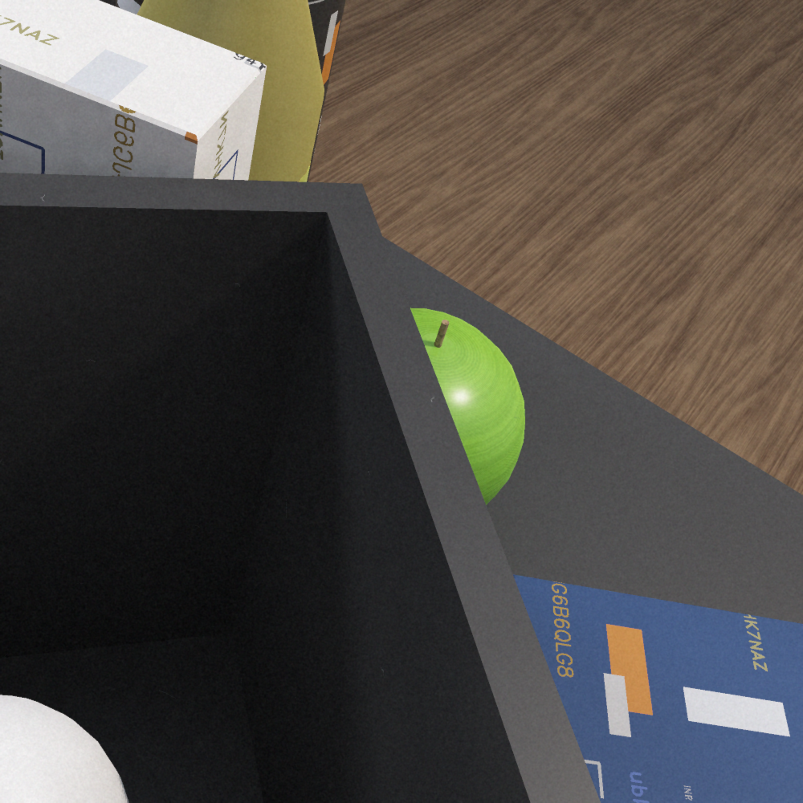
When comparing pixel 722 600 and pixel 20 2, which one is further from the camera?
pixel 722 600

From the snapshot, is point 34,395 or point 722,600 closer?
point 34,395

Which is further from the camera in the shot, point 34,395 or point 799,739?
point 799,739

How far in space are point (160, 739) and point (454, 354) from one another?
14.8cm

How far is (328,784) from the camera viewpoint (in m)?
0.258

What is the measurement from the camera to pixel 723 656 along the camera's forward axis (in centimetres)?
32.0

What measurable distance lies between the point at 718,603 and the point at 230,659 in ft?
0.597

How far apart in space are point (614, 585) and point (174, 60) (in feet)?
0.816

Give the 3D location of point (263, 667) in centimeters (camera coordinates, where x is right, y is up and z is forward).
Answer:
(-3.8, -7.4, 31.7)

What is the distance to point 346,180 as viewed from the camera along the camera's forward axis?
7.179 feet

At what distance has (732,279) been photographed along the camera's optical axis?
2.258 m

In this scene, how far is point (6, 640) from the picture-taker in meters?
0.329

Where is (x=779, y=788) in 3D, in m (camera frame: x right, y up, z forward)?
(0.098, -0.100, 0.295)

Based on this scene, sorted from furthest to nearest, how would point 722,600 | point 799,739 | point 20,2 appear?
point 722,600 > point 799,739 > point 20,2

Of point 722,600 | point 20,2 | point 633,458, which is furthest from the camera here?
point 633,458

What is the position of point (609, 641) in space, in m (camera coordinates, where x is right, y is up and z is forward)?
(0.057, -0.067, 0.314)

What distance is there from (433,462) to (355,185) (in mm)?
80

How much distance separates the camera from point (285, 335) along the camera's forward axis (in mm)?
266

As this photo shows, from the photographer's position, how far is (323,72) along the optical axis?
0.390 meters

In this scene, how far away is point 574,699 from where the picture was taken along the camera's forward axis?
0.981 feet

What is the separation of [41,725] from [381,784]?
66 millimetres

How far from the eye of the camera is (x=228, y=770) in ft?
1.074

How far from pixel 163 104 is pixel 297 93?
8.2cm
